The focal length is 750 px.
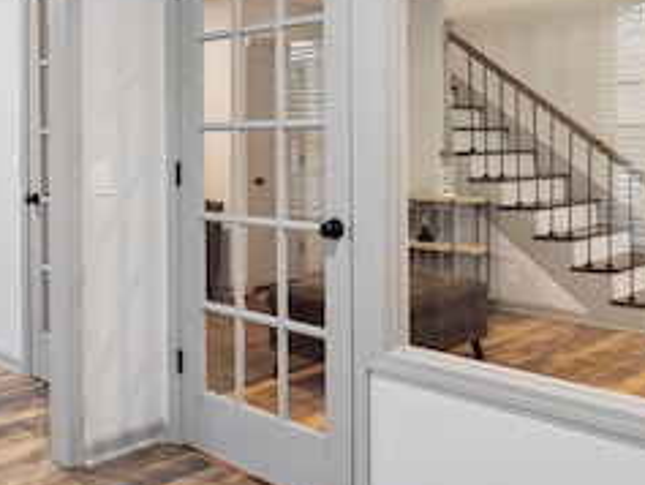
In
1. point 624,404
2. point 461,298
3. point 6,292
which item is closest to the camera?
point 624,404

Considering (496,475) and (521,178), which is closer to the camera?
(496,475)

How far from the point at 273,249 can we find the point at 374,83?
2.44 ft

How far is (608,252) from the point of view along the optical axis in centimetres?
403

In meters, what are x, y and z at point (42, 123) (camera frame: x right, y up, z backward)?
(-1.52, 0.64, -3.84)

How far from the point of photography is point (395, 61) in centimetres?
246

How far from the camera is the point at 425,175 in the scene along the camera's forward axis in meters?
2.95

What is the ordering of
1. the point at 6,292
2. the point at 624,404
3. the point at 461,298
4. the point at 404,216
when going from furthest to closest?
the point at 6,292 → the point at 461,298 → the point at 404,216 → the point at 624,404

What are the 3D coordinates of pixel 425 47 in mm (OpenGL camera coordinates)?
(361, 738, -2915)

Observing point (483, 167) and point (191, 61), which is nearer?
point (191, 61)

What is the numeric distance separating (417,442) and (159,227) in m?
1.36

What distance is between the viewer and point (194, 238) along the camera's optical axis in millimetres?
3097

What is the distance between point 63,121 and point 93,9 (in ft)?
1.56

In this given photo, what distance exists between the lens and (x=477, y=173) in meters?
4.26

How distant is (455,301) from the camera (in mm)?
3089

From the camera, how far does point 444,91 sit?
11.4 ft

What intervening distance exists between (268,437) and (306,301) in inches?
22.1

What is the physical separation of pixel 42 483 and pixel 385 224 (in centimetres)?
162

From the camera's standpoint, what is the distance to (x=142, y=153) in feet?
10.2

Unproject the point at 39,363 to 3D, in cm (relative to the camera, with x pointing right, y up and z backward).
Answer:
(-157, -67, -401)

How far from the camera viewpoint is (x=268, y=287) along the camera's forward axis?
9.51 ft

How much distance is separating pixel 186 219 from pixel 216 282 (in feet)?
0.94

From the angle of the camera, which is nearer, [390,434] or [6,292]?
[390,434]
